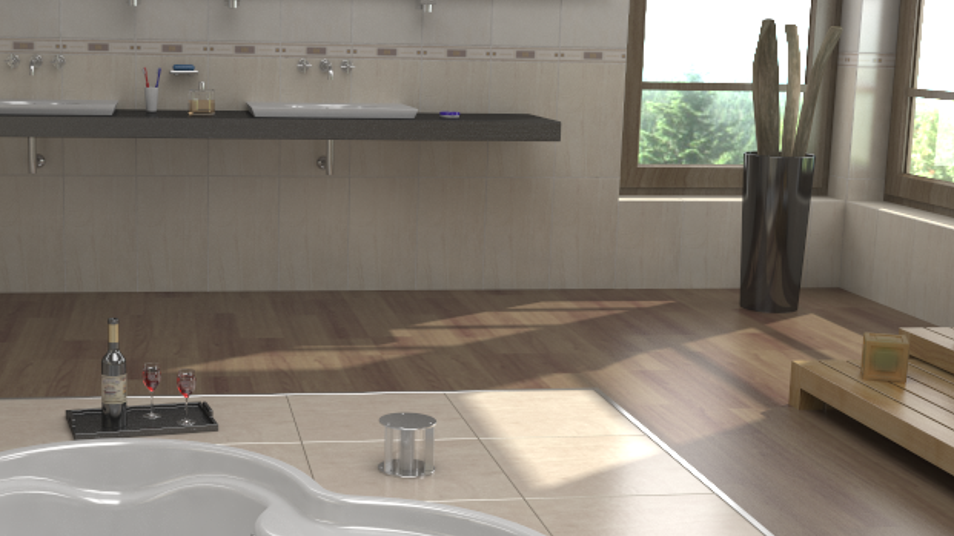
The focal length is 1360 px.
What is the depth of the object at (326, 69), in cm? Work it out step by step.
Edges: (296, 66), (354, 68)
Real size ≈ 24.4 cm
Apparent size = √((354 − 296)² + (68 − 66)²) = 58 px
Distance = focal length × real size / apparent size = 1360 × 24.4 / 58 = 572.1 cm
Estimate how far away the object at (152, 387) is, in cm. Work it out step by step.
Edges: (151, 362), (151, 418)
Real size ≈ 16.1 cm
Apparent size = 418 − 362 = 56 px
Distance = focal length × real size / apparent size = 1360 × 16.1 / 56 = 391.0 cm
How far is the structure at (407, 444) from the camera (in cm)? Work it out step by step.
Edges: (407, 412), (407, 477)
Real size ≈ 17.0 cm
Apparent size = 477 − 412 = 65 px
Distance = focal length × real size / apparent size = 1360 × 17.0 / 65 = 355.7 cm
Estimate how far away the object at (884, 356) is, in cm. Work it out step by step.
Edges: (901, 332), (901, 386)
Real size ≈ 16.1 cm
Apparent size = 386 − 332 = 54 px
Distance = focal length × real size / apparent size = 1360 × 16.1 / 54 = 405.5 cm
